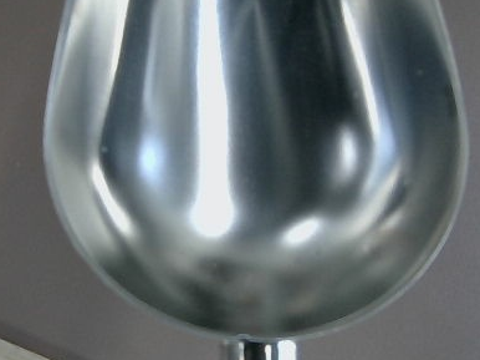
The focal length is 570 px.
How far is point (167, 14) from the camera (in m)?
0.137
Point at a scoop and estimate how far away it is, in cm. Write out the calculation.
Pixel: (254, 128)
Edges: (75, 244), (440, 244)
Size in pixels = 440 - 75 = 365 px
True size ~ 8.4 cm
Depth = focal length * true size / size in pixels = 570 * 8.4 / 365 = 13.1 cm
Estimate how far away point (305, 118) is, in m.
0.129
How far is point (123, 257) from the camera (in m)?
0.123
